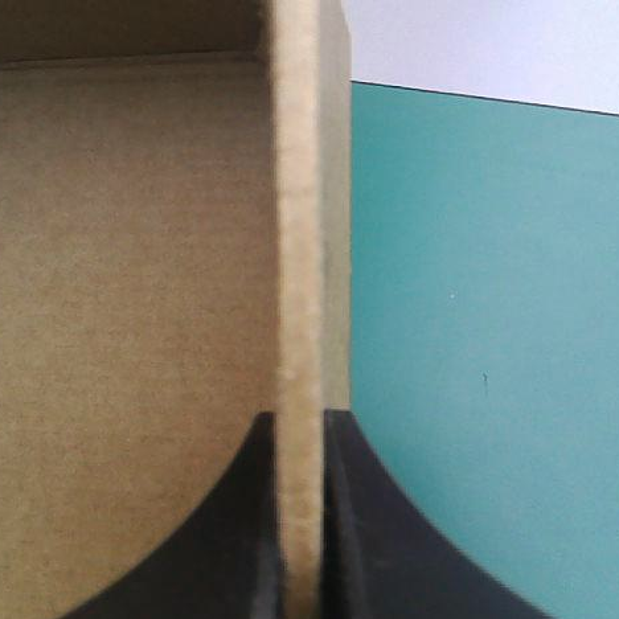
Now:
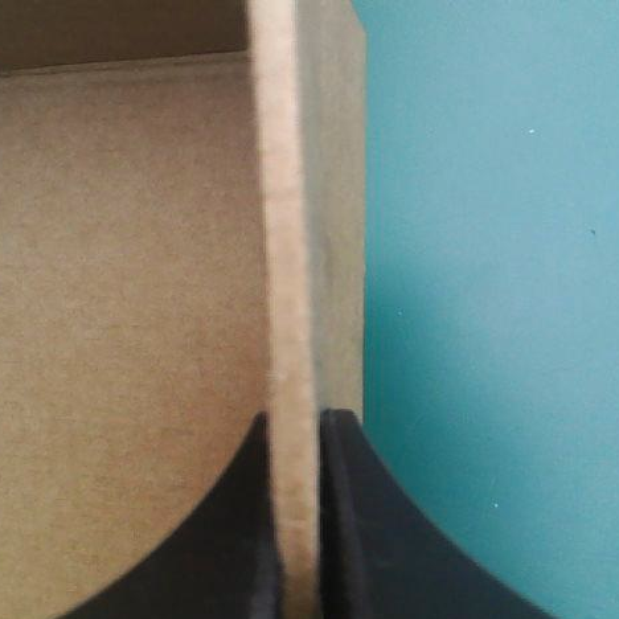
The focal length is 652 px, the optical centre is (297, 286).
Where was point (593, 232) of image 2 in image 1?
[481, 374]
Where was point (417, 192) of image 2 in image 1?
[360, 324]
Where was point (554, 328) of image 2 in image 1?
[443, 441]
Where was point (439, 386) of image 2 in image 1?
hidden
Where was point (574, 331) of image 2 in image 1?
[457, 445]
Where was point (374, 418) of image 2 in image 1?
hidden
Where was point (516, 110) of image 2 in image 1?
[440, 278]
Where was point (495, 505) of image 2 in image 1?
hidden
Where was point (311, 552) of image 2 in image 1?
moved
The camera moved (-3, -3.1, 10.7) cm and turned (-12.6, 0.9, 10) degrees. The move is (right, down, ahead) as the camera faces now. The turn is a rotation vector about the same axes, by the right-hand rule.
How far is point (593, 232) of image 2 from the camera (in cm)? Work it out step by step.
Same point in image 1: (481, 374)
Lens distortion: small
With the camera's turn undone = (481, 374) rotated by (12.6, -0.9, -10) degrees = (470, 198)
Disparity in x = 470 - 593 = -123 px
Pixels from centre = 470 - 297 = 173 px
Depth = (focal length * move right - pixels from centre * move ahead) / disparity = (652 * (-3) - 173 * 10.7) / (-123) = (-1956 - 1851.1) / (-123) = -3807.1 / (-123) = 31.0 cm
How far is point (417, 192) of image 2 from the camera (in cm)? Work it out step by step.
Same point in image 1: (360, 324)
Lens distortion: small
With the camera's turn undone = (360, 324) rotated by (12.6, -0.9, -10) degrees = (344, 170)
Disparity in x = 344 - 417 = -73 px
Pixels from centre = 344 - 297 = 47 px
Depth = (focal length * move right - pixels from centre * move ahead) / disparity = (652 * (-3) - 47 * 10.7) / (-73) = (-1956 - 502.9) / (-73) = -2458.9 / (-73) = 33.7 cm
